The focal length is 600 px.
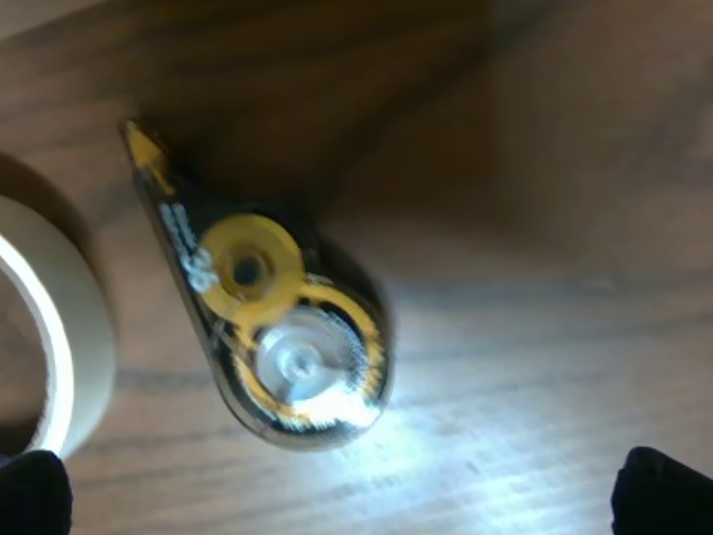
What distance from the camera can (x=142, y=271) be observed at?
168mm

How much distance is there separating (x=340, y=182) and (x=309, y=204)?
0.41 inches

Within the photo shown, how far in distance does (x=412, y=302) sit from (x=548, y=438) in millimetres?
54

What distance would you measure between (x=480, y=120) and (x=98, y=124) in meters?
0.103

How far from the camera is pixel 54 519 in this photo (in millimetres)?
89

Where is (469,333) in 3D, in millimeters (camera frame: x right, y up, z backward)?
(31, -18, -164)

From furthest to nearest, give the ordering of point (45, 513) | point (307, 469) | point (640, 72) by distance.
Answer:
point (307, 469) > point (640, 72) > point (45, 513)

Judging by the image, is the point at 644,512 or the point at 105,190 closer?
the point at 644,512

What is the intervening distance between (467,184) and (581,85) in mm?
37

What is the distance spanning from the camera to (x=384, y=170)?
15.9 cm

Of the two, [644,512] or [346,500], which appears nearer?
[644,512]

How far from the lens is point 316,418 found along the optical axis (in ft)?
0.518

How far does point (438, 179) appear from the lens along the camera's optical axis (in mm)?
158

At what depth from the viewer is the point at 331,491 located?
17.4cm

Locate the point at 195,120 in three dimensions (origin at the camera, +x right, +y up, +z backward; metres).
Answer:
(-0.044, 0.040, -0.161)

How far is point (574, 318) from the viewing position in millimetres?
161

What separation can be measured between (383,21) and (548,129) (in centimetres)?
5.0

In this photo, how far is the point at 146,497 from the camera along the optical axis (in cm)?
17.9

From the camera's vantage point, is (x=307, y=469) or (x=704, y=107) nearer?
(x=704, y=107)

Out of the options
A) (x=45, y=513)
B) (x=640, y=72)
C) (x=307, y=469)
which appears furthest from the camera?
(x=307, y=469)

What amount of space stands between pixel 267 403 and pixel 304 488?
35mm

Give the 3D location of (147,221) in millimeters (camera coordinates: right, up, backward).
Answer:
(-59, 13, -166)

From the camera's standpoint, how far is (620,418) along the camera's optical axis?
0.164 metres
